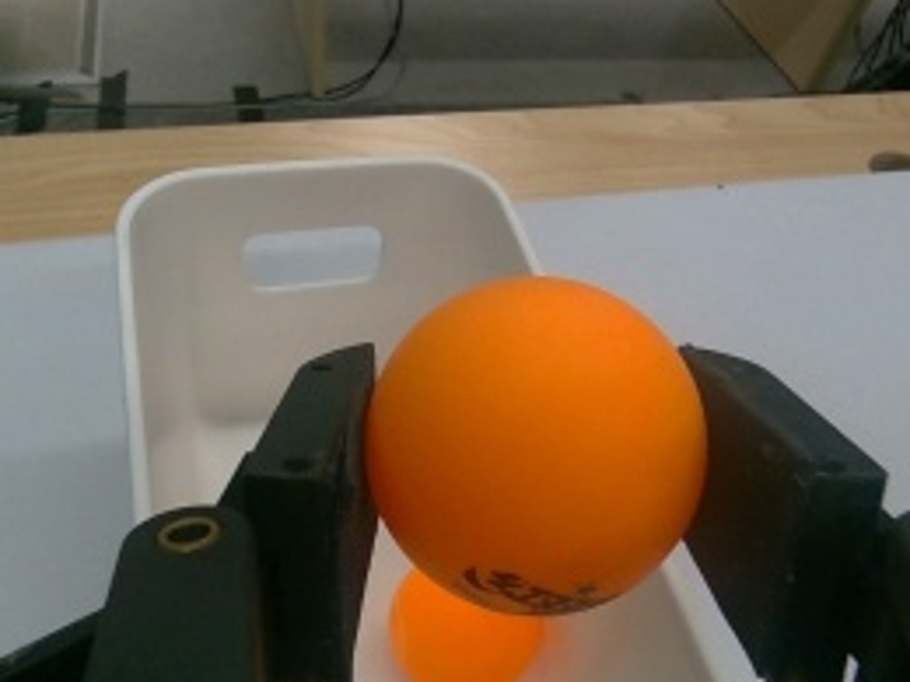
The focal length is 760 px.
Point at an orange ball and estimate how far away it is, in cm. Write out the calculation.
Location: (467, 648)
Endpoints: (392, 621), (523, 671)
Size in the image = √((523 - 392)² + (671 - 621)²) = 140 px
Physical size ≈ 3.8 cm
Depth = focal length × physical size / size in the image = 760 × 3.8 / 140 = 20.6 cm
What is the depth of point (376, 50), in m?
1.638
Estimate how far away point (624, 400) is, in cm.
7.2
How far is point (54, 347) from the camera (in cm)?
27.8
